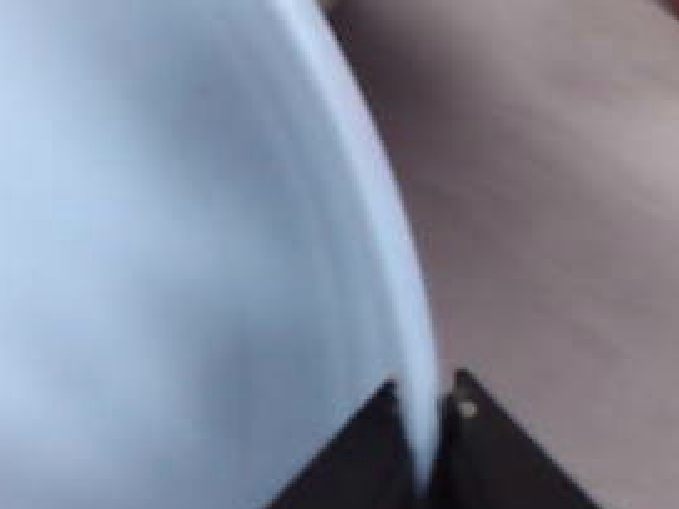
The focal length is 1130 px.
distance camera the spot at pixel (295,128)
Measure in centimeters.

Its depth is about 13.9 centimeters.

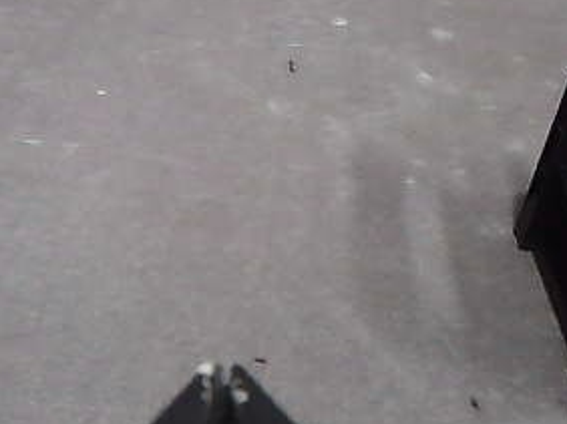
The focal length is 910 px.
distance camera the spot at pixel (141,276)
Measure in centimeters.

Its depth is about 33.4 centimeters.

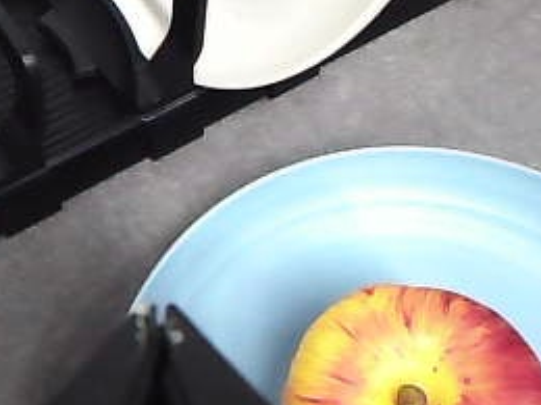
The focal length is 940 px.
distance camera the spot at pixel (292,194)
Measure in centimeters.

Its depth is about 32.9 centimeters.

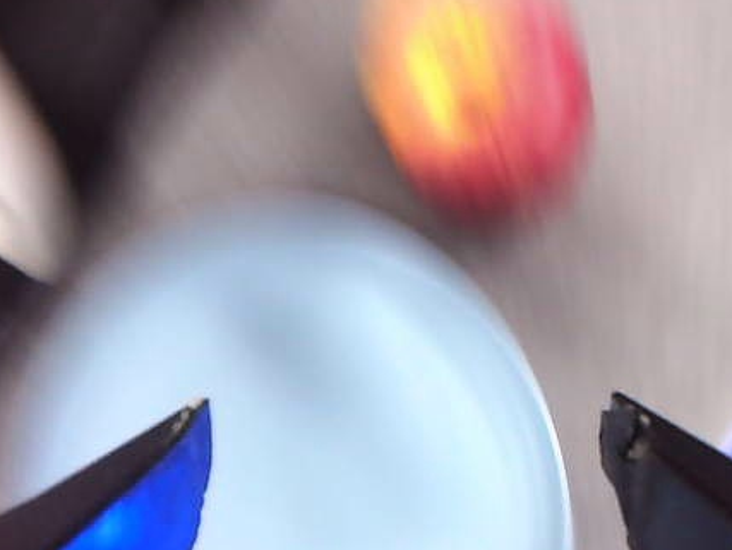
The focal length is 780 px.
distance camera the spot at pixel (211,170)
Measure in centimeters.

Its depth is about 32.4 centimeters.

